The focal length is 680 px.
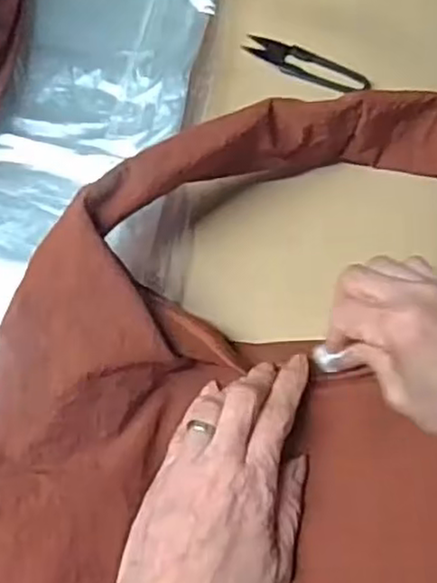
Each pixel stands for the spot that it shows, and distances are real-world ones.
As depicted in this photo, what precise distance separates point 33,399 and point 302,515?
0.155 metres

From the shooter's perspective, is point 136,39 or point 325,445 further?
point 136,39

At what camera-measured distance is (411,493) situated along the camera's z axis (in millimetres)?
363

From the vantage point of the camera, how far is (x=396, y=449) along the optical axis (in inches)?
14.65

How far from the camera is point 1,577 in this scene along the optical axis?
0.350 metres

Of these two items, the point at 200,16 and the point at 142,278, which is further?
the point at 200,16

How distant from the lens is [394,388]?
378 mm

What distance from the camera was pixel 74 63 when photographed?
1.595 ft

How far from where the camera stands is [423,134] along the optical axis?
1.463 ft

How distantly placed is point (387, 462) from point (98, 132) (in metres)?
0.283

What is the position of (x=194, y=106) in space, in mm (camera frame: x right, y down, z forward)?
(-17, -130, 467)

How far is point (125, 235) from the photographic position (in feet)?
1.436

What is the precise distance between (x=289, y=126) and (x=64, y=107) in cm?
16.8

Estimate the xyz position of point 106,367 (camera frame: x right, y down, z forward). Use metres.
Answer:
(-0.059, 0.039, 0.376)

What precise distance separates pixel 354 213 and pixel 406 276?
0.106 meters

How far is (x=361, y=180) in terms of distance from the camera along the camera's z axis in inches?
18.88

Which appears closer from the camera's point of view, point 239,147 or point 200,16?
point 239,147

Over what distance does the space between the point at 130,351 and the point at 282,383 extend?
0.086 m

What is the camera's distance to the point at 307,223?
478mm

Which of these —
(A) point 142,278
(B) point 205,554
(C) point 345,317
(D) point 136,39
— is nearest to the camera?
(B) point 205,554

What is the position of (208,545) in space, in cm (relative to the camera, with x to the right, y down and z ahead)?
(-0.4, 11.9, 34.6)

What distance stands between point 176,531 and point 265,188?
23.7cm

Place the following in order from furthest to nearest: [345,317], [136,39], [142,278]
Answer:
[136,39] → [142,278] → [345,317]
